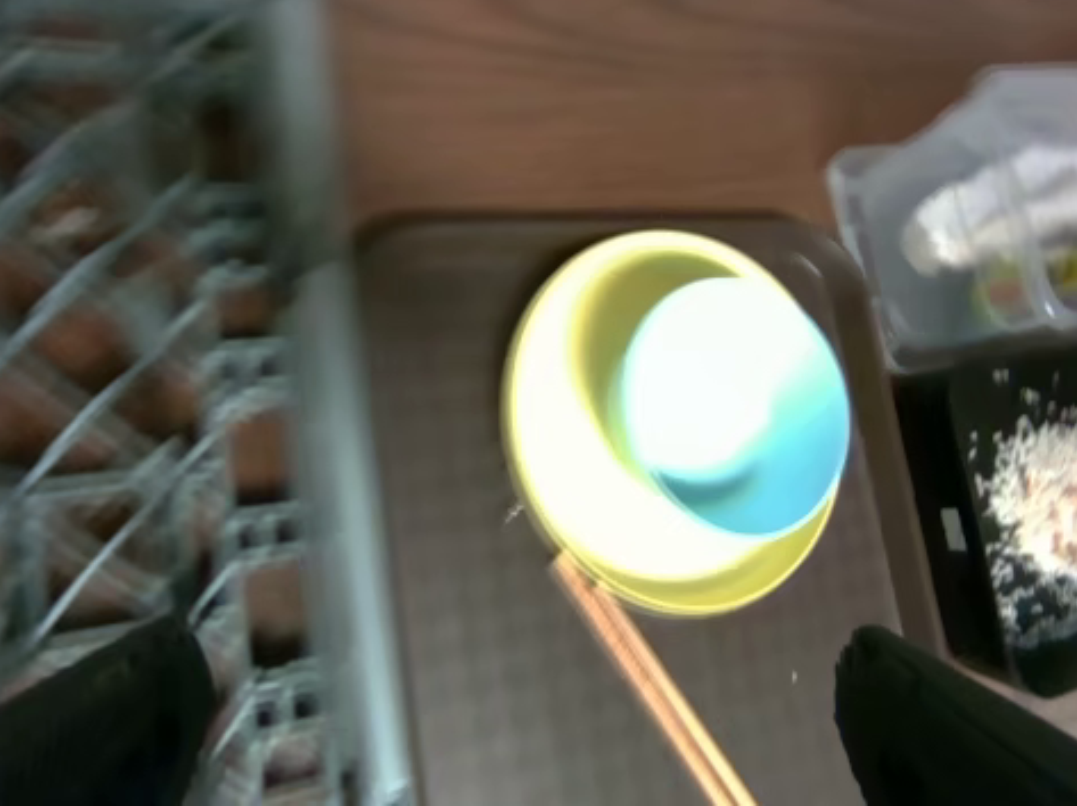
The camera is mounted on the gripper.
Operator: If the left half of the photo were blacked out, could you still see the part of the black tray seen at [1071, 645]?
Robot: yes
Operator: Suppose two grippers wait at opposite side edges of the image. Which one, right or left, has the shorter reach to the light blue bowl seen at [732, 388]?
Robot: right
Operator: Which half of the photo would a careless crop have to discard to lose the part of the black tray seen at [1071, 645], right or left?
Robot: right
